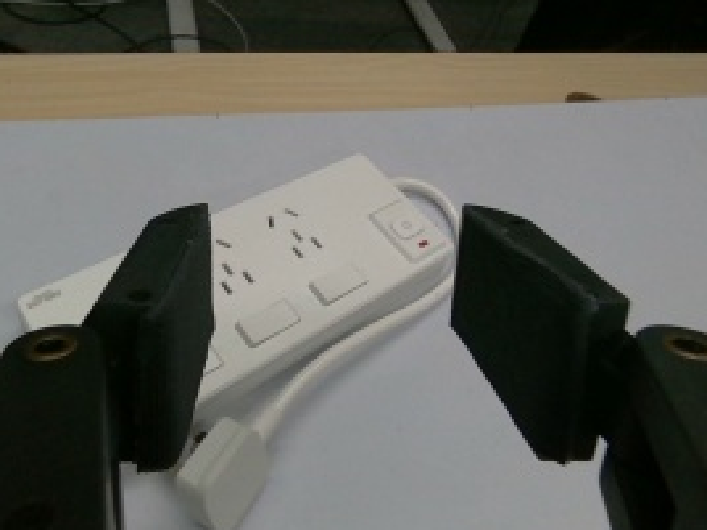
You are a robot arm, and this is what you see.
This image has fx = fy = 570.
If I drew a straight line from the surface at (415, 444) to the surface at (262, 225), how long would it be?
Answer: Approximately 13.3 cm
If I drew a straight line from the surface at (296, 146) to the surface at (167, 46), how long would it be?
Answer: Approximately 118.6 cm
If I drew a straight line from the surface at (48, 162) to the surface at (478, 301), how long would it be?
Answer: Approximately 30.1 cm
Tell me how far into the scene the surface at (415, 444) sits, measured from the camera.
Answer: Approximately 27.9 cm
Compute the depth of the surface at (167, 46) in camera coordinates.
Answer: Approximately 137.7 cm
Depth-wise, which is further back, the surface at (48, 162) or the surface at (296, 146)?
Answer: The surface at (296, 146)
Estimate the distance from the camera to the surface at (262, 225).
Answer: Approximately 30.0 cm
How far back from the lens is the surface at (478, 301)?
Answer: Approximately 10.4 cm
